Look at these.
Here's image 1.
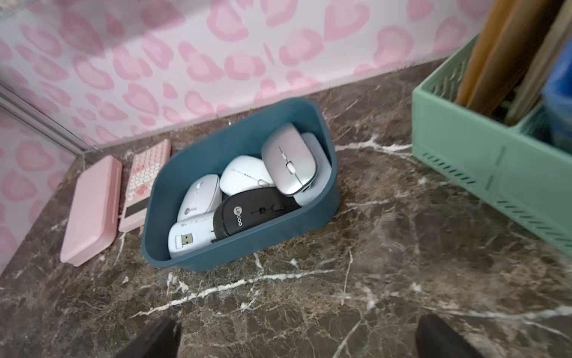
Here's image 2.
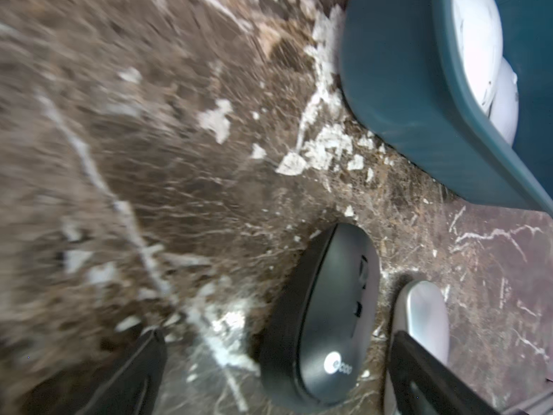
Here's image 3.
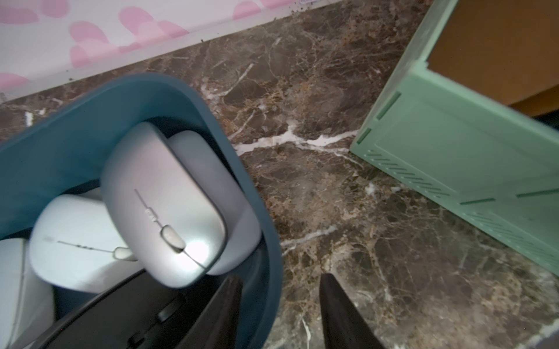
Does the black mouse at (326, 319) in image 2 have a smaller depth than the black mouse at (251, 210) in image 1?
yes
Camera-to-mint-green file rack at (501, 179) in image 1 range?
20.2 centimeters
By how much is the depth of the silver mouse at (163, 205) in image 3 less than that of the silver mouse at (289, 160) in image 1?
18.4 centimeters
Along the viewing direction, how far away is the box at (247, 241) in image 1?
26.5 centimeters
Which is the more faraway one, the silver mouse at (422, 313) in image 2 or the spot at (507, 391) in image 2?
the spot at (507, 391) in image 2
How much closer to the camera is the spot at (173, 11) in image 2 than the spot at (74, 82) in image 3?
10.7 centimeters
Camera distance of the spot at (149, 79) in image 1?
51.0 centimeters
